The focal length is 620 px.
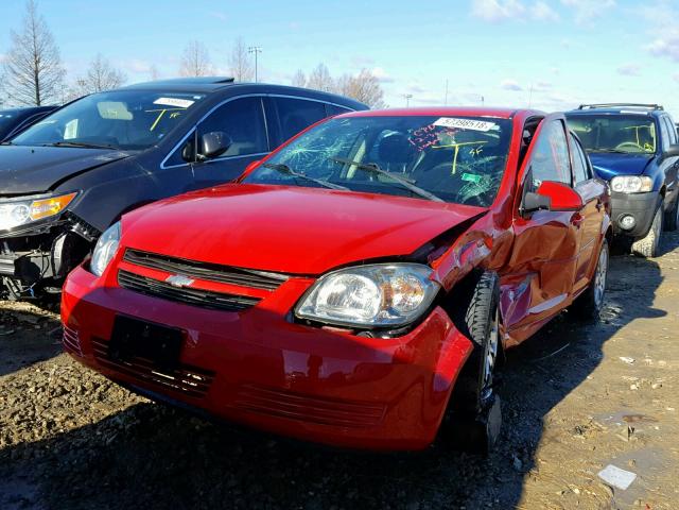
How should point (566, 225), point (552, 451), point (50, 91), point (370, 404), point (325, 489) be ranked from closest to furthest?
point (370, 404)
point (325, 489)
point (552, 451)
point (566, 225)
point (50, 91)

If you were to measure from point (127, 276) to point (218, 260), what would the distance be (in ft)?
1.49

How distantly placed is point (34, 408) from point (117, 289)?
98 centimetres

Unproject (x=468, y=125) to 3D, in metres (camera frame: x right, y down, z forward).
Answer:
(0.74, -0.74, 3.52)

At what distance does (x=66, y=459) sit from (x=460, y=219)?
1.92 m

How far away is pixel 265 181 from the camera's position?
11.3 feet

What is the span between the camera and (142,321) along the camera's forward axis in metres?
2.25

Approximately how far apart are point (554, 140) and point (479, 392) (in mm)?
2214

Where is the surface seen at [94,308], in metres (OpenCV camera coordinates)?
(-0.95, 0.21, 2.40)

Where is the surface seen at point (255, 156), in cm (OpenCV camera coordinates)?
(-73, -85, 531)

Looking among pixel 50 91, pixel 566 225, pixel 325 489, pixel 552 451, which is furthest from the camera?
pixel 50 91

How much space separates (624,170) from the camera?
7324 millimetres

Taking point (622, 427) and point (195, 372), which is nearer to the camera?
point (195, 372)

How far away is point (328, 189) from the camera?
10.3ft

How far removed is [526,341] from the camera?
4473 mm

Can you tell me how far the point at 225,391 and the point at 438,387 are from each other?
73 centimetres

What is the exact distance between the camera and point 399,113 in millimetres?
3867

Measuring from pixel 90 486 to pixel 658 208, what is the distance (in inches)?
285

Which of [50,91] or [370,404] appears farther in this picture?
[50,91]

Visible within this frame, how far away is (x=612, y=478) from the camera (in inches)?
104

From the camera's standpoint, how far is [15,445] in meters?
2.61

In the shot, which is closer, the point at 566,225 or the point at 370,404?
the point at 370,404

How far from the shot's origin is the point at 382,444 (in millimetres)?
2082
